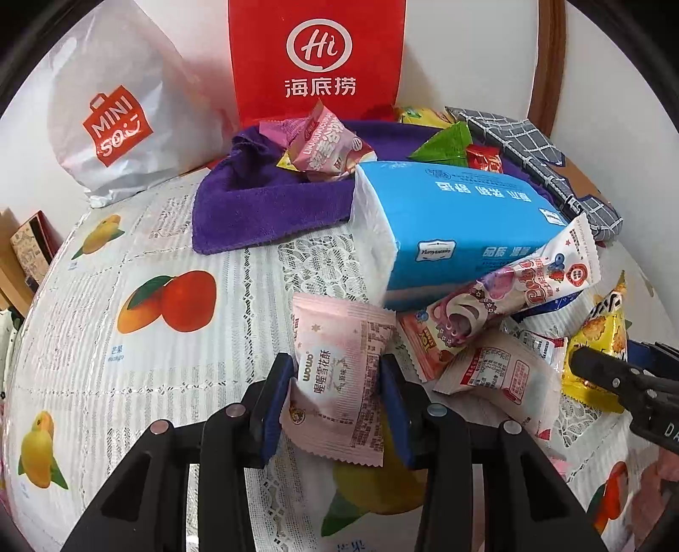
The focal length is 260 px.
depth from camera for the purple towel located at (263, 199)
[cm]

~16.5 centimeters

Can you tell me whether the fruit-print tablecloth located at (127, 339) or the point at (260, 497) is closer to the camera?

the point at (260, 497)

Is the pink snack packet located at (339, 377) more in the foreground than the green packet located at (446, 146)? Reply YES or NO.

YES

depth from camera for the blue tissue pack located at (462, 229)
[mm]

~110 millimeters

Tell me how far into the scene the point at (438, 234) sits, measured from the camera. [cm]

~10.8 centimeters

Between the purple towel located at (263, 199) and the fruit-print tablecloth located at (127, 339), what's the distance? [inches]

~5.3 inches

